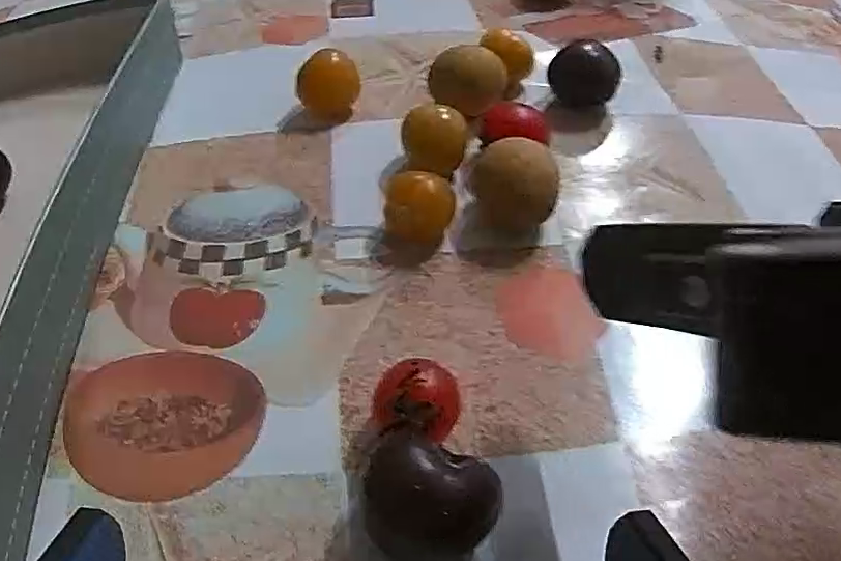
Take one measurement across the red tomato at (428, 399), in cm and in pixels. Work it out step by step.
Physical span ≈ 1.8 cm
Opposite edges: (377, 386), (460, 407)
Apparent span = √((460 - 377)² + (407 - 386)²) = 86 px
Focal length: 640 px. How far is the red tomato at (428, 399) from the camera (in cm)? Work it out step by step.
Distance = focal length · physical span / apparent span = 640 · 1.8 / 86 = 13.4 cm
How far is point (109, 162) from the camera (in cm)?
17.7
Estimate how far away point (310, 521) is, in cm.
13.2
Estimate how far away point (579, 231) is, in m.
0.176
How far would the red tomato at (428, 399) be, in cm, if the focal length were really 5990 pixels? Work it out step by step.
Distance = focal length · physical span / apparent span = 5990 · 1.8 / 86 = 125.4 cm
